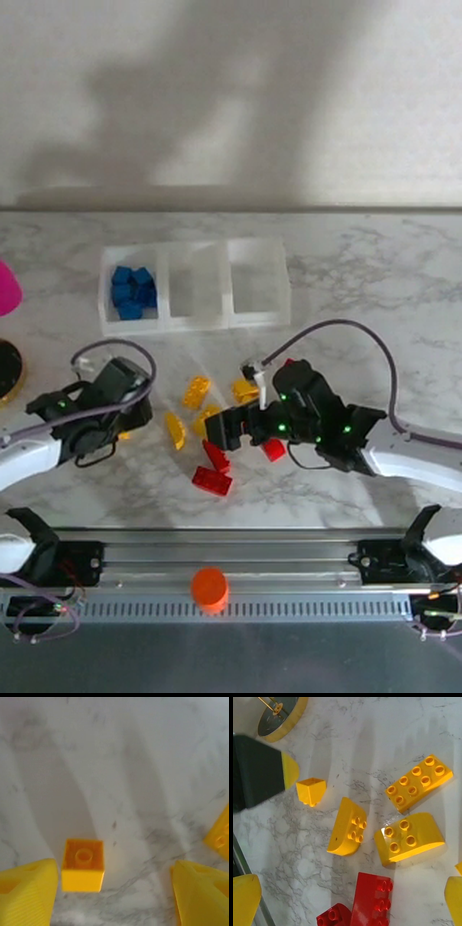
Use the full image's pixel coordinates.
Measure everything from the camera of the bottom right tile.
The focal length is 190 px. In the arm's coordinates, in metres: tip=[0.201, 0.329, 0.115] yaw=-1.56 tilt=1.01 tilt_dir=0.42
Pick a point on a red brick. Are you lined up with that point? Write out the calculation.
Red brick: pixel (372, 903)
Where the gripper would land if lowered vertically: (412, 894)
Error right in the image ≈ -0.026 m
Error up in the image ≈ -0.007 m
Image right, in the arm's axes = (cos(yaw), sin(yaw)) = (cos(-1.56), sin(-1.56)) = (0.011, -1.000)
Image up, in the arm's axes = (-sin(yaw), cos(yaw)) = (1.000, 0.011)
Move = error right · image right + error up · image up = -0.026 · (0.011, -1.000) + (-0.007) · (1.000, 0.011) = (-0.007, 0.026) m
Target = tip + move = (0.201, 0.329) + (-0.007, 0.026) = (0.194, 0.355) m
Length of the move = √((-0.007)² + 0.026²) = 0.027 m
Lined up (within 0.02 m)? 0.027 ≥ 0.02, so no
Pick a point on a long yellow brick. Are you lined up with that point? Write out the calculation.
Long yellow brick: pixel (418, 783)
Where the gripper would land if lowered vertically: (412, 894)
Error right in the image ≈ 0.024 m
Error up in the image ≈ 0.105 m
Image right, in the arm's axes = (cos(yaw), sin(yaw)) = (cos(-1.56), sin(-1.56)) = (0.011, -1.000)
Image up, in the arm's axes = (-sin(yaw), cos(yaw)) = (1.000, 0.011)
Move = error right · image right + error up · image up = 0.024 · (0.011, -1.000) + 0.105 · (1.000, 0.011) = (0.105, -0.023) m
Target = tip + move = (0.201, 0.329) + (0.105, -0.023) = (0.306, 0.306) m
Length of the move = √(0.105² + (-0.023)²) = 0.107 m
Lined up (within 0.02 m)? 0.107 ≥ 0.02, so no
